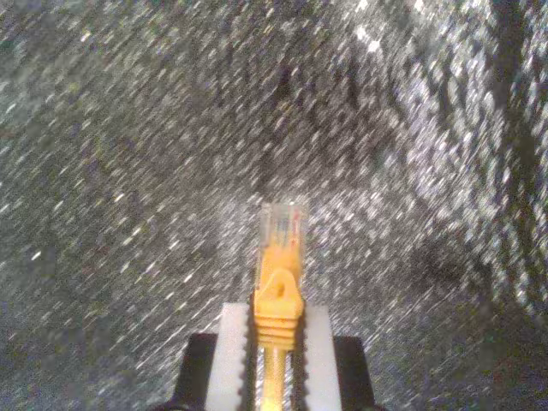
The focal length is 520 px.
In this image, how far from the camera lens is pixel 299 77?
24.4cm

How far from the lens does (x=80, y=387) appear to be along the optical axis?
0.29 meters

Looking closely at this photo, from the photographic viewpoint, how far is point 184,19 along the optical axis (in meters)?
0.23

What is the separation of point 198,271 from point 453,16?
174mm

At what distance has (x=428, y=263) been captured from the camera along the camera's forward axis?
0.909ft

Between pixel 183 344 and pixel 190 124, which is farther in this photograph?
pixel 183 344

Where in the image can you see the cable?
(278, 283)

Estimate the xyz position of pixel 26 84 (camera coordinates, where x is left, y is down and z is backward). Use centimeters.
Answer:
(11.7, -5.5, -24.1)

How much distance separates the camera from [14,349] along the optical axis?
28.0 centimetres

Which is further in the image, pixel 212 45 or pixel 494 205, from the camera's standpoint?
pixel 494 205

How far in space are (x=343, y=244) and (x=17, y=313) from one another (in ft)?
0.57

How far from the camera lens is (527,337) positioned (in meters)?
0.29

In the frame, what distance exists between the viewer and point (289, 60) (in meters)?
0.24

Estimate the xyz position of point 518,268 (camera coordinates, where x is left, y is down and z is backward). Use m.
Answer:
(-0.127, 0.035, -0.280)

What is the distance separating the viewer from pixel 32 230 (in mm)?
262

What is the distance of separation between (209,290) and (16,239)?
99mm

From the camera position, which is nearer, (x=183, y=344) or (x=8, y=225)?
(x=8, y=225)

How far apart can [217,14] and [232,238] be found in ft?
0.35
